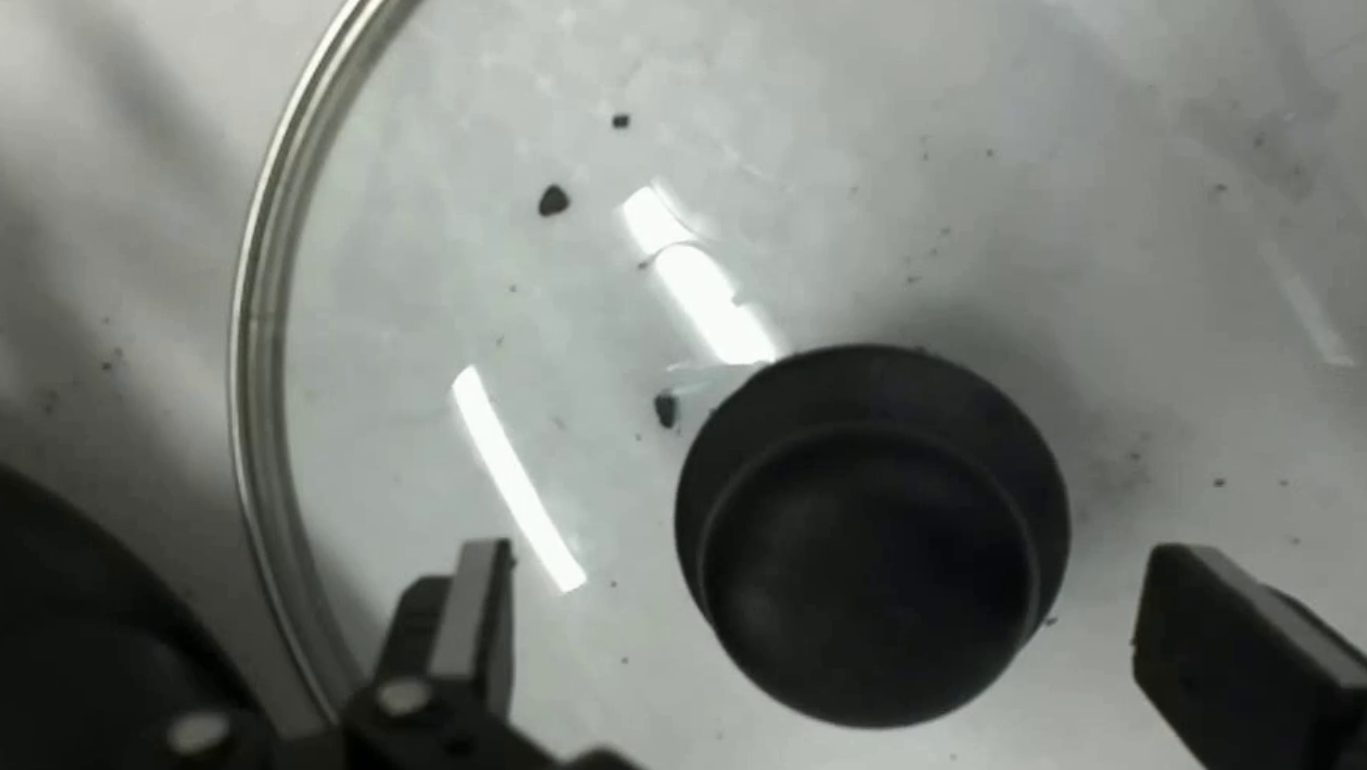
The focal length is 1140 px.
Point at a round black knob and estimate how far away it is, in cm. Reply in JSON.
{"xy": [871, 509], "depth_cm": 15.4}
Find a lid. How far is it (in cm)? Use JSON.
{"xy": [1141, 147], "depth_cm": 18.4}
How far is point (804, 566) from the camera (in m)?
0.158
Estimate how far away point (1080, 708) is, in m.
0.213
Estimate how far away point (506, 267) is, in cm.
21.6
